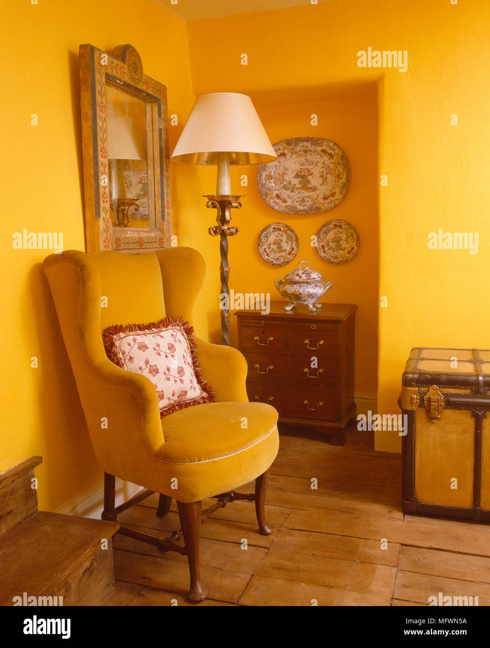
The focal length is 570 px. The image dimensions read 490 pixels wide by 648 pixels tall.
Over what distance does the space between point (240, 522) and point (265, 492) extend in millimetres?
270

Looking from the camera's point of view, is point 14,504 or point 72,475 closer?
point 14,504

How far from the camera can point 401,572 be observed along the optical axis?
2107 mm

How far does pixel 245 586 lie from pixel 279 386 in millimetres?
1544

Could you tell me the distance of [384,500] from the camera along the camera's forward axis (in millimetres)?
2697

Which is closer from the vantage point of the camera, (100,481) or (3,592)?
(3,592)

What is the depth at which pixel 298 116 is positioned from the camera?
3686 millimetres

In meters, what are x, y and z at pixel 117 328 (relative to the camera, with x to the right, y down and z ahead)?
(-0.52, 0.02, 2.31)

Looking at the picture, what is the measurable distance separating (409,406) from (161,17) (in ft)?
7.91

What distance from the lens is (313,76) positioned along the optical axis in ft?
10.4

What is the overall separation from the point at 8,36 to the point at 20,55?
77mm

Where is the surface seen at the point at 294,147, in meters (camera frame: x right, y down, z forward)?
(0.32, -1.14, 3.69)

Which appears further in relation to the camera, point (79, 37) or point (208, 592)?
point (79, 37)

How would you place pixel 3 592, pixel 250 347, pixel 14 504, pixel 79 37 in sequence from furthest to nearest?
pixel 250 347 → pixel 79 37 → pixel 14 504 → pixel 3 592

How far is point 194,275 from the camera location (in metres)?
2.64

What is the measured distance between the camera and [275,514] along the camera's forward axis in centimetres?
258

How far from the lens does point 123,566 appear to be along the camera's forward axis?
2.19 metres

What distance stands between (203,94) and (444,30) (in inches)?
52.4

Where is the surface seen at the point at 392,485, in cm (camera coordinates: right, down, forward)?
(74, 81, 286)

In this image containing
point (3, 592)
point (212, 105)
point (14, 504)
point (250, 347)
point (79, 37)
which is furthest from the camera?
point (250, 347)

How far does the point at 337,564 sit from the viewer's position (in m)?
2.17

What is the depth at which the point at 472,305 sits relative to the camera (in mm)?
3018

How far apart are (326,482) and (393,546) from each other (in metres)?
0.64
